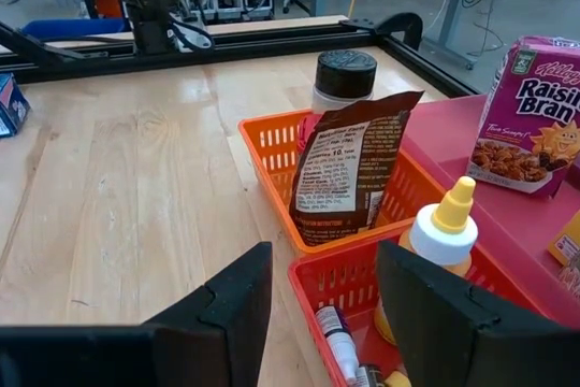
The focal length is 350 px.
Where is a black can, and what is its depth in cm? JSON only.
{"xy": [344, 75], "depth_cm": 24.5}
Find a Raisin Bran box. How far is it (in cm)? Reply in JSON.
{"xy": [535, 112], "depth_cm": 27.1}
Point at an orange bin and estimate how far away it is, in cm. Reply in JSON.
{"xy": [272, 152], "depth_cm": 31.9}
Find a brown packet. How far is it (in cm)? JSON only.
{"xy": [347, 166], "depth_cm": 21.4}
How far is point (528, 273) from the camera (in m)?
0.18
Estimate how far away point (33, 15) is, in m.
3.02
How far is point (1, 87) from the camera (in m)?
0.37
